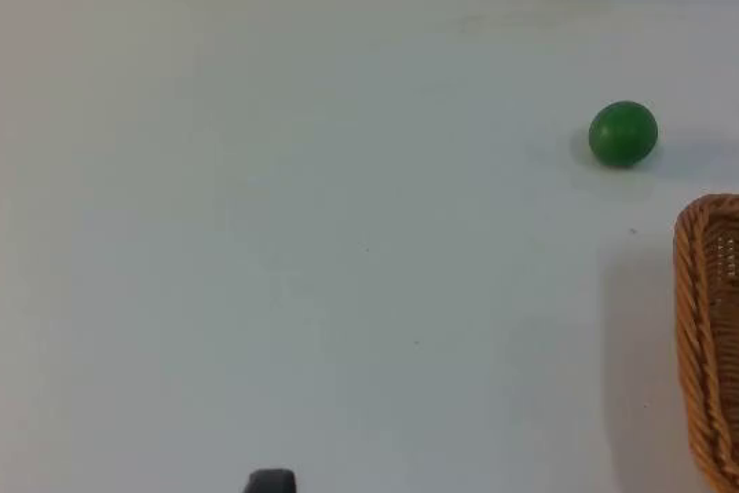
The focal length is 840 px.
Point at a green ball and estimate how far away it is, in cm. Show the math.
Pixel: (624, 132)
Endpoints: (600, 111), (646, 158)
Size in the image = √((646 − 600)² + (158 − 111)²) = 66 px
Physical size ≈ 4.6 cm
Depth = focal length × physical size / size in the image = 840 × 4.6 / 66 = 58.5 cm
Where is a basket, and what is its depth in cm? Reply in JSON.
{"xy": [716, 344], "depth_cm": 46.9}
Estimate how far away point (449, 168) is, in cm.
60.3
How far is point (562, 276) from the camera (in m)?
0.534
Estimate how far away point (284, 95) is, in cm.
66.1
